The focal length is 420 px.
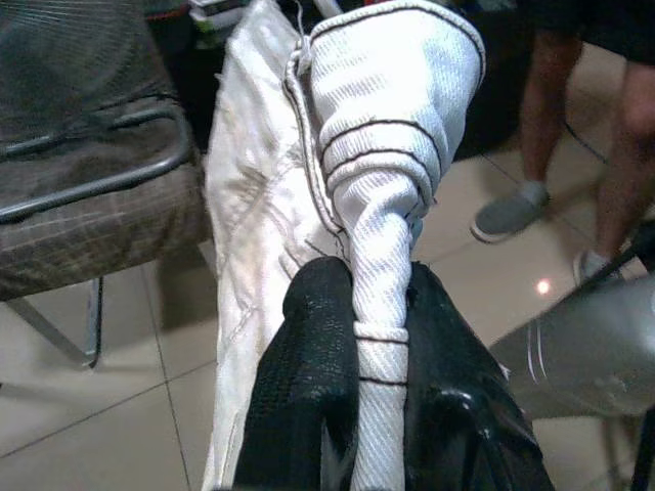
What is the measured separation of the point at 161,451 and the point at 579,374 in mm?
800

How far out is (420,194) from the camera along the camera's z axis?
79 millimetres

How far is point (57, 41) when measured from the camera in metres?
0.73

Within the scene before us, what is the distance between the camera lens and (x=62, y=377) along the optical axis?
95.0 centimetres

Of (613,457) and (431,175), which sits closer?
(431,175)

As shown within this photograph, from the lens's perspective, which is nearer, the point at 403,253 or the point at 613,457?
the point at 403,253

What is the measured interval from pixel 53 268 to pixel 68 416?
37.9 cm

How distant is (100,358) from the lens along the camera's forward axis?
972 mm

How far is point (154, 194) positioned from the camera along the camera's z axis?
72.2 cm

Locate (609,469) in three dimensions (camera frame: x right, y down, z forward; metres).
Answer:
(0.528, 0.413, 0.784)

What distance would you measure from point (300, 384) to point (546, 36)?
105.3 cm

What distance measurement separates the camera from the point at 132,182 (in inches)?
28.73

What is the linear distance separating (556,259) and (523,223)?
122 mm

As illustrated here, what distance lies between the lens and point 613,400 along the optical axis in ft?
1.10

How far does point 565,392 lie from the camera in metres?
0.36

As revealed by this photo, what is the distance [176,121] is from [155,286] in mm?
457

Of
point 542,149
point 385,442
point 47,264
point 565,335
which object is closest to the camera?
point 385,442

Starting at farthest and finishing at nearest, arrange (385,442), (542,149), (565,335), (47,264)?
(542,149), (47,264), (565,335), (385,442)

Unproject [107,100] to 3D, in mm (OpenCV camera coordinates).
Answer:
(-473, -319, 869)

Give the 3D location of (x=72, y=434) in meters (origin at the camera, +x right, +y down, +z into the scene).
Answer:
(-0.545, 0.386, 0.871)

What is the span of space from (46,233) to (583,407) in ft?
2.59

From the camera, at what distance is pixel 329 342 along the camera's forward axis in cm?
6.2
